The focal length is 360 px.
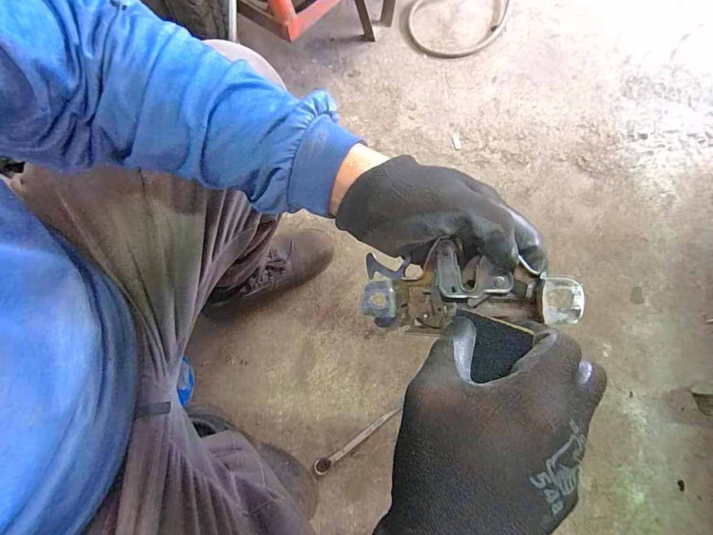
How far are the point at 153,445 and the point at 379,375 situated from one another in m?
0.468

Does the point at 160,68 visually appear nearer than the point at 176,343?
Yes

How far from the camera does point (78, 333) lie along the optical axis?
29.2cm

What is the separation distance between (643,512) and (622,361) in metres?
0.278

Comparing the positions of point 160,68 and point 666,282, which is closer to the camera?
point 160,68

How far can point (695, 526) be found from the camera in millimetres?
684

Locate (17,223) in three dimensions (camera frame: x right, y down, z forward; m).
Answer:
(-0.263, -0.034, 0.283)

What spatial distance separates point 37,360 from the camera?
26.3 cm

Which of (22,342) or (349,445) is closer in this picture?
(22,342)

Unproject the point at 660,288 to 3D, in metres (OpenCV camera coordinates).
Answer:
(0.683, 0.047, 0.820)

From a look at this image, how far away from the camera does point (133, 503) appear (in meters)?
0.317

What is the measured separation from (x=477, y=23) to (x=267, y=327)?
1.000 meters

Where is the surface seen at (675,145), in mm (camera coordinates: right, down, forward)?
(813, -310, 930)

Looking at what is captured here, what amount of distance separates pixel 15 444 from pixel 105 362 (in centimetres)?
7.9

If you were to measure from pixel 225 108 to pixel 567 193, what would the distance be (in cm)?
86.6

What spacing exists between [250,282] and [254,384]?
235 mm

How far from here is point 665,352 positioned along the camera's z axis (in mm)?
776

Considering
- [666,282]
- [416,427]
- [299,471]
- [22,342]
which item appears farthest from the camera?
[666,282]

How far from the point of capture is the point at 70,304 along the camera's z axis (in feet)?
0.954

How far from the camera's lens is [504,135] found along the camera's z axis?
3.042 feet

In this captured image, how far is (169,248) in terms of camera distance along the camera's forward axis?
1.262 feet

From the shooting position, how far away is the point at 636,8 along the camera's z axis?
1.059 metres

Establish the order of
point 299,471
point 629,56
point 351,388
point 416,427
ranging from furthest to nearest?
point 629,56 > point 351,388 > point 299,471 > point 416,427
